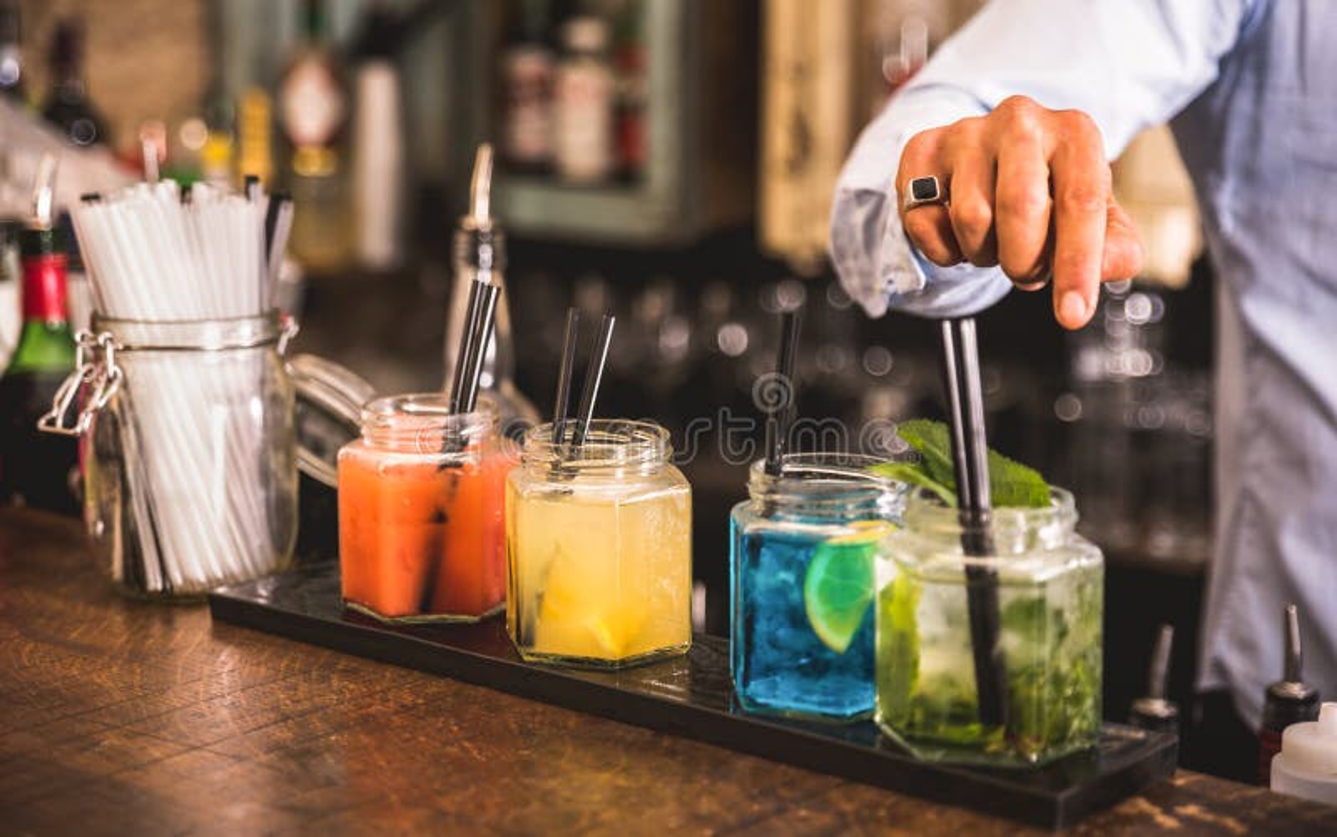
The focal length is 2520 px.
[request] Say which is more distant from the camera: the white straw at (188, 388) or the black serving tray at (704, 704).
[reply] The white straw, it's more distant.
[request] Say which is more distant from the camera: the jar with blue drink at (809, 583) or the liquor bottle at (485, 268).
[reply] The liquor bottle, it's more distant.
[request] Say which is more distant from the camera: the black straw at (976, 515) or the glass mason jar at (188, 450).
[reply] The glass mason jar, it's more distant.
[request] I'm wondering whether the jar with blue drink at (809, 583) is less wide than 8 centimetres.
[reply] yes
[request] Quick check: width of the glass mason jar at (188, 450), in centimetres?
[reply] My estimate is 10.1 centimetres.
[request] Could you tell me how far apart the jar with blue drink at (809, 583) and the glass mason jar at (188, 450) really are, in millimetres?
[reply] Estimated: 354 millimetres.
